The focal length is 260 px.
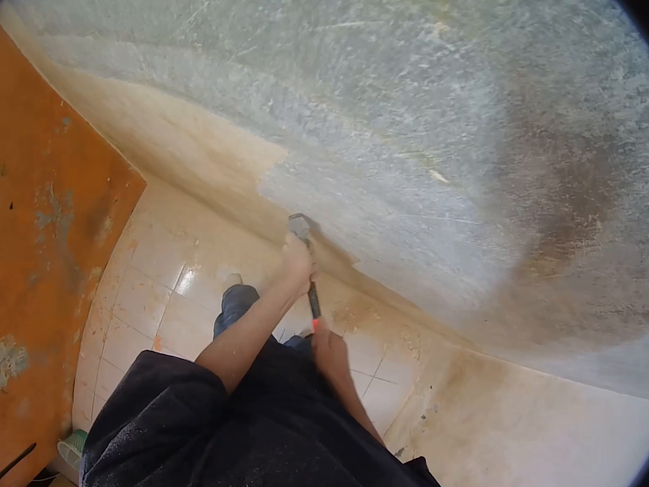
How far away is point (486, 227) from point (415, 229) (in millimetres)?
102

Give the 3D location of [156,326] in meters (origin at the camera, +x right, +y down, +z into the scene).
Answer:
(-0.894, 0.441, 1.118)

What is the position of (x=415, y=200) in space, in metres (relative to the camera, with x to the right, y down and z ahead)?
(0.088, -0.041, 0.235)

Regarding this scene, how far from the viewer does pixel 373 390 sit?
4.630ft

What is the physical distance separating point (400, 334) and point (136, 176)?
1.765m

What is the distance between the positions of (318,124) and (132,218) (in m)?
1.436

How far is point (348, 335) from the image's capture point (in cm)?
139.5

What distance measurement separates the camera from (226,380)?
32.2cm

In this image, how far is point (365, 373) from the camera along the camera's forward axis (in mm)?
1423

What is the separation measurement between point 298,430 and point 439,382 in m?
1.551

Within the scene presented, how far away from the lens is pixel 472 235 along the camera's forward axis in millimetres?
230

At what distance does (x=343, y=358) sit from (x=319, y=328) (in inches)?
3.10

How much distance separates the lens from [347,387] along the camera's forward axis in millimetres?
430

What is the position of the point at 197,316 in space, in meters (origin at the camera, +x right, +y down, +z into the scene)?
(-0.675, 0.390, 1.228)

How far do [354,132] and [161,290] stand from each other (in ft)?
4.532

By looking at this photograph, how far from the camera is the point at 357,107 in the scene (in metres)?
0.154

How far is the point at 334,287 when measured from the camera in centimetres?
144.1

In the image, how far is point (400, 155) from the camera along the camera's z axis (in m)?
0.182
